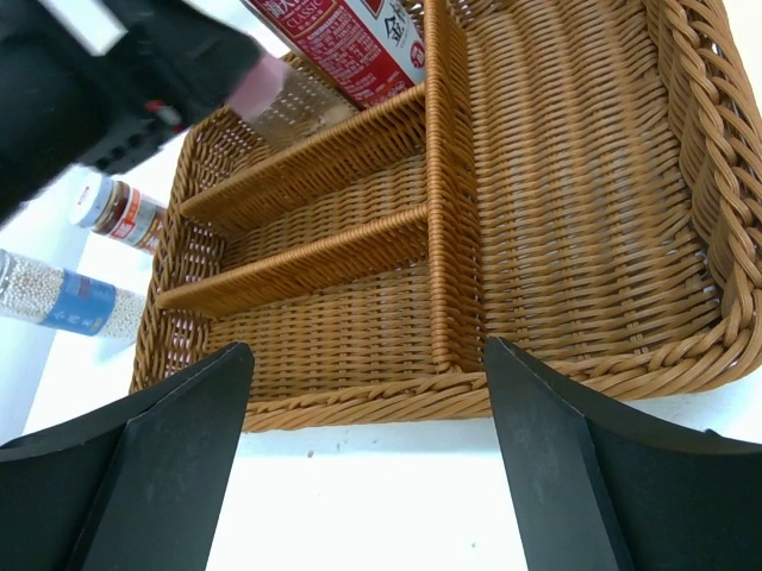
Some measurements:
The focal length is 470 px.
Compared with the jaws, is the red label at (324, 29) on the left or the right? Left.
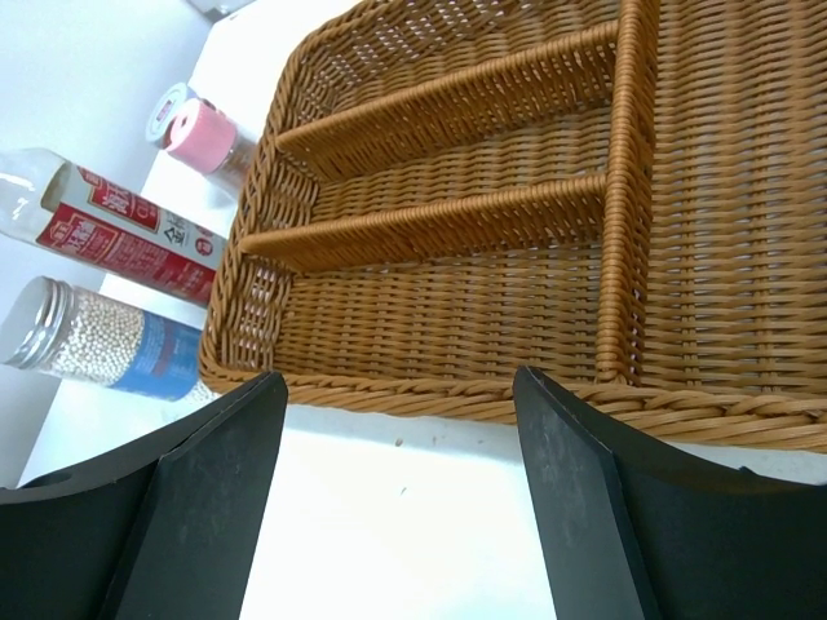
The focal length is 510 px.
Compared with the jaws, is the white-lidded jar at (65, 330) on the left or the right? Left.
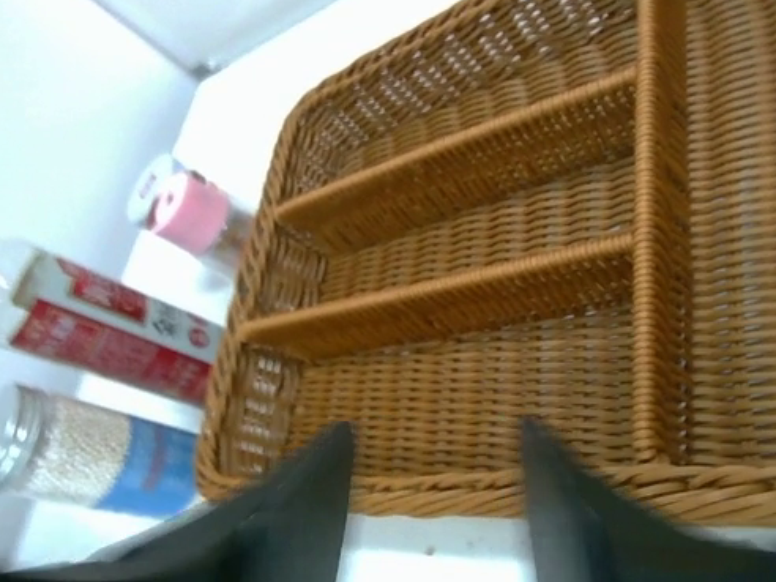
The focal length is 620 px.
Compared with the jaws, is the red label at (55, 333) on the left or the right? Left.
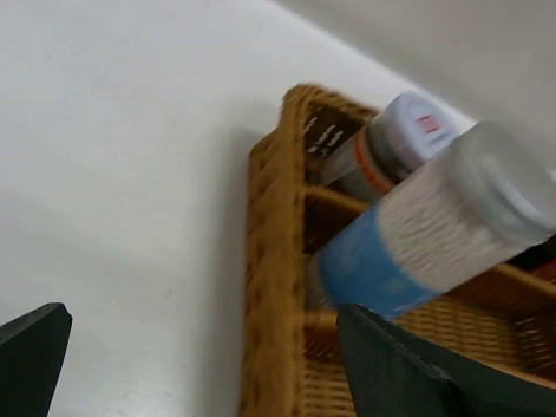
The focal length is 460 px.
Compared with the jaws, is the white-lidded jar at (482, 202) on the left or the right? Right.
